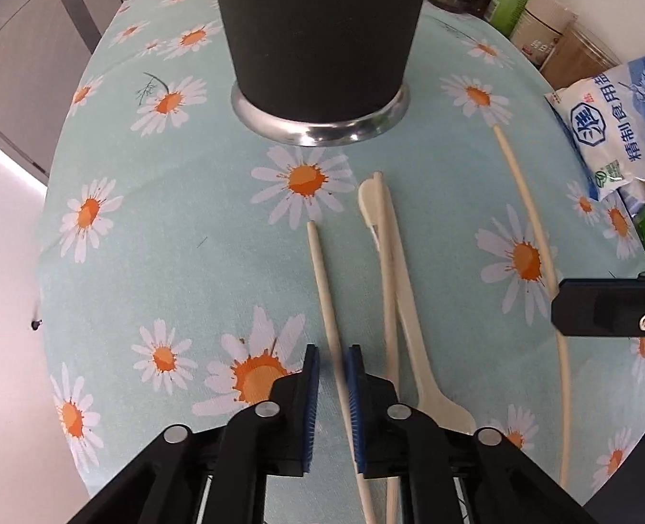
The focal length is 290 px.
Point (196, 468) appears at a camera distance of 2.3 inches.
In camera coordinates, point (458, 133) has a depth of 6.4 inches.
Measured from the camera, the closer of point (330, 75) and point (200, 454) is point (200, 454).
Out of point (261, 218) and point (136, 82), closest to the camera is point (261, 218).
The range from the camera to point (400, 262) is 5.3 inches.
